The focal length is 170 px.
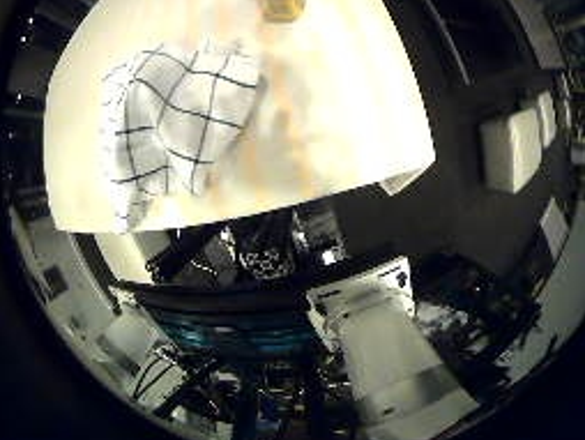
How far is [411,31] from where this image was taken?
0.455 meters

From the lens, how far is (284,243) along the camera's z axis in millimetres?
316

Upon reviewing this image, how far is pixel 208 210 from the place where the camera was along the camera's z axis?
10.00 inches

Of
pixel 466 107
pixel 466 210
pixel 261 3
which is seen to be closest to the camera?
pixel 261 3

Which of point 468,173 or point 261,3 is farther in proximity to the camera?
point 468,173

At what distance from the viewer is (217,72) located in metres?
0.143

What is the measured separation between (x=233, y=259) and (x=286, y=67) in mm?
656

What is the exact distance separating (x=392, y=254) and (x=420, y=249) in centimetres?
107.3

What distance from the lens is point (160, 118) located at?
0.141m

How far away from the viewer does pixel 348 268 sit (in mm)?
234

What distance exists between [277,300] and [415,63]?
1.264 m

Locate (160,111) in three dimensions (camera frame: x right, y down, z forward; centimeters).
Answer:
(-15.1, -10.0, 13.8)

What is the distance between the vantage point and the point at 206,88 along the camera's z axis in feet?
0.508

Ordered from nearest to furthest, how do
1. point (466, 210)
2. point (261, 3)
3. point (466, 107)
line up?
point (261, 3), point (466, 107), point (466, 210)

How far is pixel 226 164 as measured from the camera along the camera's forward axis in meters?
0.225

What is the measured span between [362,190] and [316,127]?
2.538 feet

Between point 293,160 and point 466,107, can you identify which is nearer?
point 293,160

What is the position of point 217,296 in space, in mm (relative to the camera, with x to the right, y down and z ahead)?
(-115, 125, 268)

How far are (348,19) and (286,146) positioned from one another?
22.3 cm

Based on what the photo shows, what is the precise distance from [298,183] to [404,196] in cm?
91.3

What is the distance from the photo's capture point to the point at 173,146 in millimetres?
165

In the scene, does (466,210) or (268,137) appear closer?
(268,137)

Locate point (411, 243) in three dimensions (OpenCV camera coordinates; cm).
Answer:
(73.6, 20.1, 99.4)
